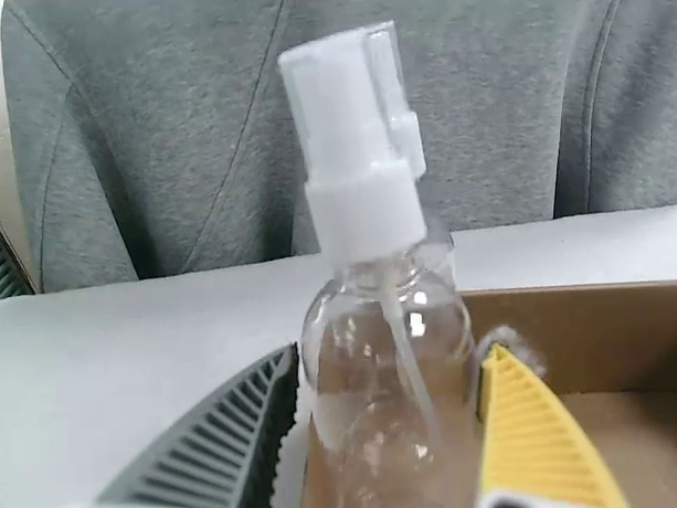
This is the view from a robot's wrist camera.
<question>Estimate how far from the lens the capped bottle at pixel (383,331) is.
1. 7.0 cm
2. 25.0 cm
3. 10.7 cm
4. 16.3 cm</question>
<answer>3.</answer>
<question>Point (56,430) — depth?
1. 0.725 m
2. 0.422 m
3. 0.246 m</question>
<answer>3.</answer>
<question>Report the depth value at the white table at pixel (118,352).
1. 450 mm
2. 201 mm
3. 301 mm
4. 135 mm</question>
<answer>3.</answer>
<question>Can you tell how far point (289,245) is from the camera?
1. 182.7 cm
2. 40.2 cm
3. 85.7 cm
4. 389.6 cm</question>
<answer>2.</answer>
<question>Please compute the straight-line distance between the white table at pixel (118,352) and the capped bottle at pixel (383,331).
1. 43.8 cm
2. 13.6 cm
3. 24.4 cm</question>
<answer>3.</answer>
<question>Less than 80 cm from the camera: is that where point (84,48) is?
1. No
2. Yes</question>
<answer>2.</answer>
